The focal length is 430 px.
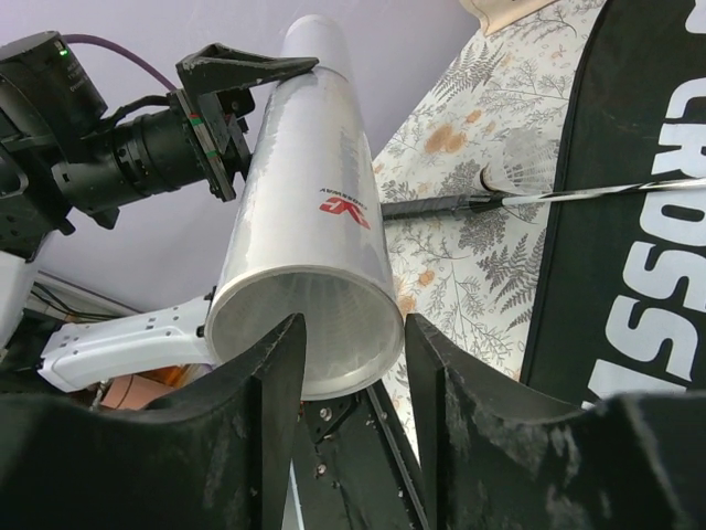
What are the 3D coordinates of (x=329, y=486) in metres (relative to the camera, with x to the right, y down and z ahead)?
(-0.027, 0.210, 0.417)

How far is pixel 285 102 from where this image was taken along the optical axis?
0.805 ft

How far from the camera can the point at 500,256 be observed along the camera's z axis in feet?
1.292

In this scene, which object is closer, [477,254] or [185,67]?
[185,67]

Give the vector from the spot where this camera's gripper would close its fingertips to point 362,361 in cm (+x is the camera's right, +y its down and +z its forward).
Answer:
(0.4, 1.5, 1.1)

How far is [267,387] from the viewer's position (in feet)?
0.295

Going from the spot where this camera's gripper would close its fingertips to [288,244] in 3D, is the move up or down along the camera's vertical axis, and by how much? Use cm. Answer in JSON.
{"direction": "up", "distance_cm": 2.7}

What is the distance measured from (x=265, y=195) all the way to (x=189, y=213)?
600 millimetres

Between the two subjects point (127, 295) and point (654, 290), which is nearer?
point (654, 290)

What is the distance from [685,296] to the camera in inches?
10.22

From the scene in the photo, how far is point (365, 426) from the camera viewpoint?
16.60 inches

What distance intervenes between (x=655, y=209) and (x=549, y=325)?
10.7 cm

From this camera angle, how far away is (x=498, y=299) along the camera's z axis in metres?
0.372

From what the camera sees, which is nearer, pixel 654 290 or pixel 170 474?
pixel 170 474

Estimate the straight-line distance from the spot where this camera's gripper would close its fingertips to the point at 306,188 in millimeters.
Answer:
54

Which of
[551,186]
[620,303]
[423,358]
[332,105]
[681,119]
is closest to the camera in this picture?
[423,358]

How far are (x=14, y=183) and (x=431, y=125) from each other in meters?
0.476

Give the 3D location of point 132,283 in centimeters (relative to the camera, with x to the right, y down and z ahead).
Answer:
(-38.9, 2.3, 74.3)

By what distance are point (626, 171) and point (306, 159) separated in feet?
0.880

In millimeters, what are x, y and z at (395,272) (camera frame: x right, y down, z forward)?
(44, 3, 505)

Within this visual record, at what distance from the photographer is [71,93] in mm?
276

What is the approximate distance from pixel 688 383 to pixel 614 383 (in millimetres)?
37

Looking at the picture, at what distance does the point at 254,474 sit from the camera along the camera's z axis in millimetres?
75

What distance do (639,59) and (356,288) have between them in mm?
357

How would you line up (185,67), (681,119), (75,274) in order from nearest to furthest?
(185,67), (681,119), (75,274)

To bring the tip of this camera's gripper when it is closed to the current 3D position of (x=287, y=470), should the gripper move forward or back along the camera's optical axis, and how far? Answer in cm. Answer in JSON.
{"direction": "back", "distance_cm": 4.5}

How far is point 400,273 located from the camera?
49.6 cm
